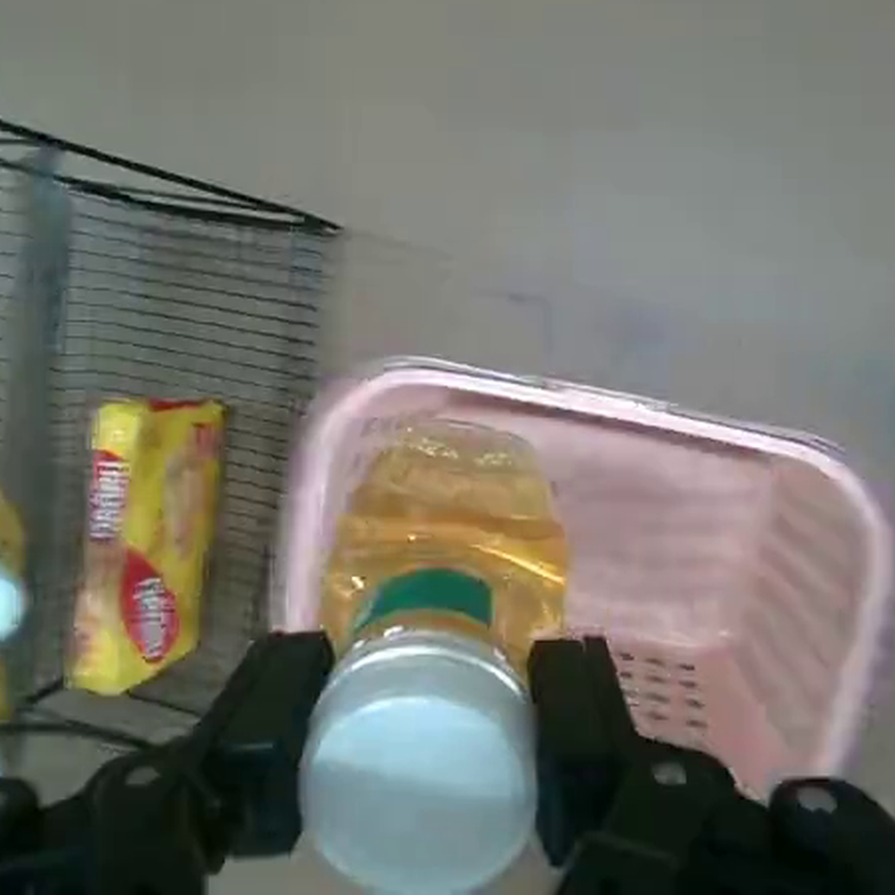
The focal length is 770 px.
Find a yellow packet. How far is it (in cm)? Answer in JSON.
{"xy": [154, 448], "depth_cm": 51.3}
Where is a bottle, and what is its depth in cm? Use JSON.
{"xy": [450, 816], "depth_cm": 11.0}
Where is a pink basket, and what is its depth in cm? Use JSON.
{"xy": [732, 575], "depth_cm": 52.5}
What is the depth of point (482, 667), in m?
0.117
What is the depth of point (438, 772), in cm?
10.9
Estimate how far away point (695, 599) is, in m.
0.532
